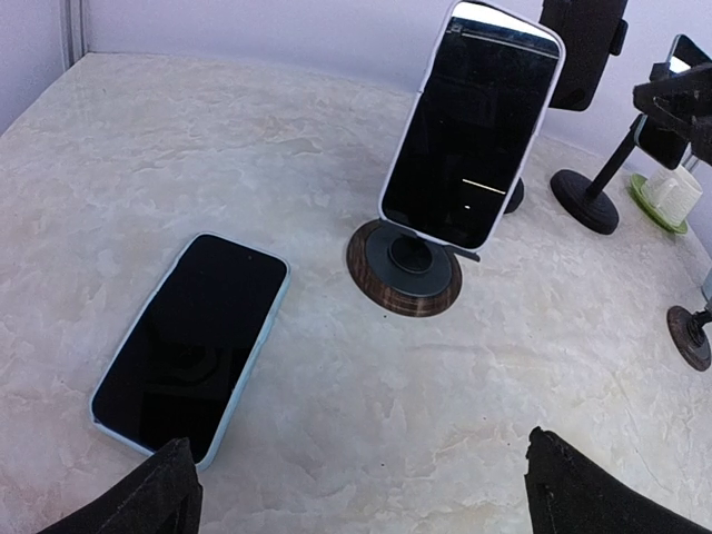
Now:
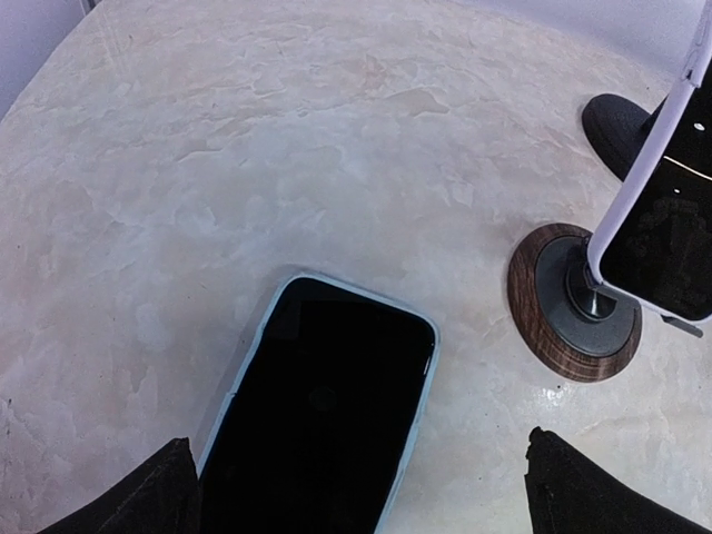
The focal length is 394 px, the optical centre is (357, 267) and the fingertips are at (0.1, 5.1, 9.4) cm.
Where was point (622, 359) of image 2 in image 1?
[440, 303]
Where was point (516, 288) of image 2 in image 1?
[351, 252]
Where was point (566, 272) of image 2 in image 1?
[390, 242]
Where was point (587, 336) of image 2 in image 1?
[405, 282]
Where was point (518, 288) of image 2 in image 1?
[352, 252]
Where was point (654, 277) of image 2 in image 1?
[427, 215]
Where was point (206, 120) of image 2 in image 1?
[155, 150]
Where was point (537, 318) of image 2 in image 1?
[365, 268]
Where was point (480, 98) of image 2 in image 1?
[347, 144]
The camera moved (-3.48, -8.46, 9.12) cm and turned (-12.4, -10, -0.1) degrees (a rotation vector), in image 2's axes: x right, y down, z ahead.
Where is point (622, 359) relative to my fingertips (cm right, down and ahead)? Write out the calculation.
Match in image 1: (440, 303)
Lens distortion: too large to triangulate
Estimated depth: about 17.6 cm
Right of the camera: about 14.4 cm
Down from the camera: about 5.0 cm
Offset = (right, down, depth) - fingertips = (14.4, 5.0, 17.6) - (0.1, 5.1, 9.4) = (14.3, -0.1, 8.2) cm
Is that point where the fingertips would close? no
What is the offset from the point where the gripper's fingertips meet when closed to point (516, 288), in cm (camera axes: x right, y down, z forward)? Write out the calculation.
Match in image 1: (351, 252)
Lens distortion: small
Without the rotation = (351, 252) rotated by (12.4, 10, 0.1) degrees = (422, 164)
Shift in y = 164 - 288 = -124 px
Pixels from centre = 164 - 267 = -103 px
Depth = (focal length * move down - pixels from centre * move ahead) / shift = (394 * (-8.46) - (-103) * 9.12) / (-124) = (-3333.24 - (-939.36)) / (-124) = -2393.88 / (-124) = 19.3 cm
Right of the camera: about 8.3 cm
Down from the camera: about 1.1 cm
Offset = (right, down, depth) - fingertips = (8.3, 1.1, 19.3) - (0.1, 5.1, 9.4) = (8.2, -4.0, 9.9) cm
Is that point where the fingertips would close? no
